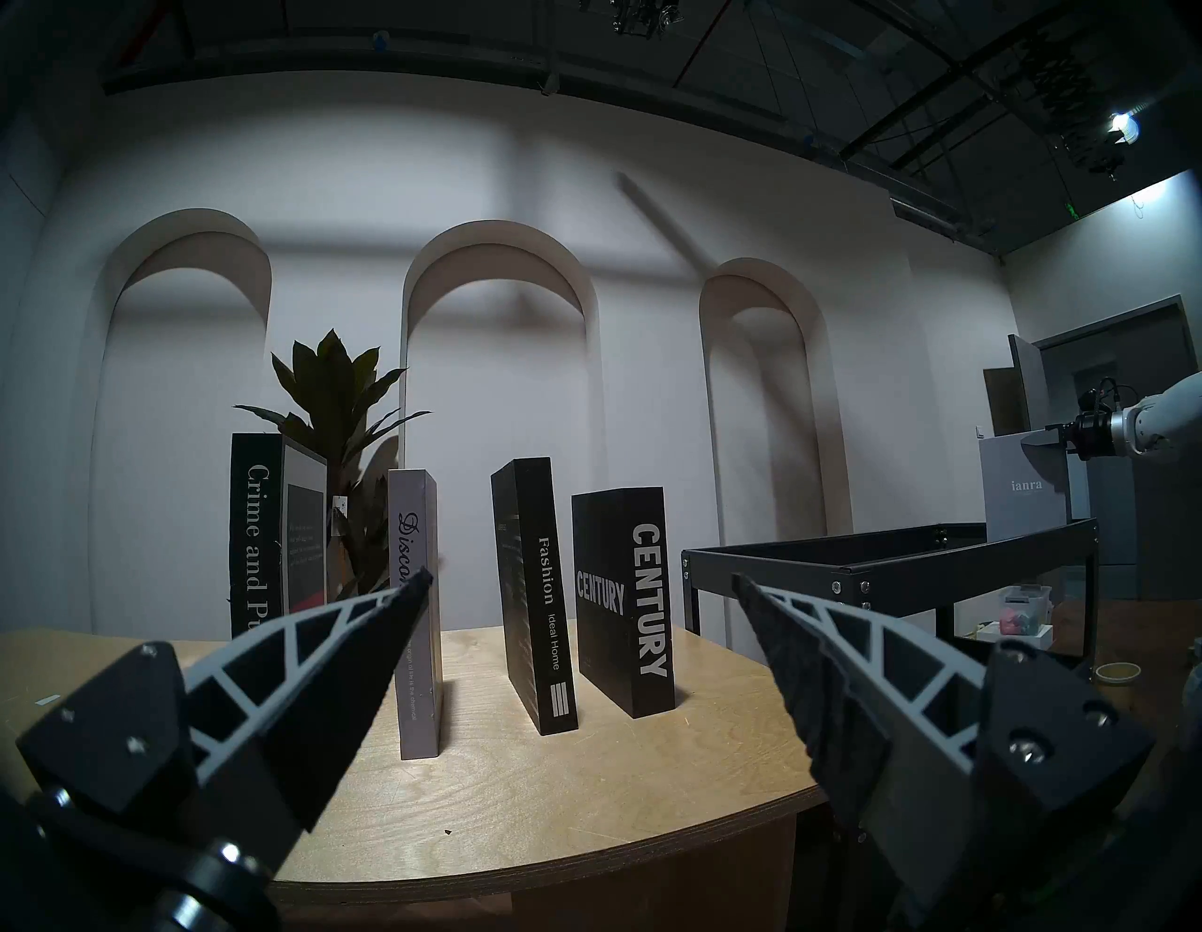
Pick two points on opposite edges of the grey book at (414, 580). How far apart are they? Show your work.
True size ≈ 23.9 cm
Edge pixels: (411, 469), (420, 758)
Apparent size = √((420 - 411)² + (758 - 469)²) = 289 px
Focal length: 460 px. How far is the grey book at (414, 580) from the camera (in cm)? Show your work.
Distance from the camera = focal length · true size / apparent size = 460 · 23.9 / 289 = 38.0 cm
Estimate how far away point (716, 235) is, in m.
2.181
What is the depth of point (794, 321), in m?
2.496
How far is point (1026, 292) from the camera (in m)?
3.229
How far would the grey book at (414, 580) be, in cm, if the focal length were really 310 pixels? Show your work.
Distance from the camera = focal length · true size / apparent size = 310 · 23.9 / 289 = 25.6 cm
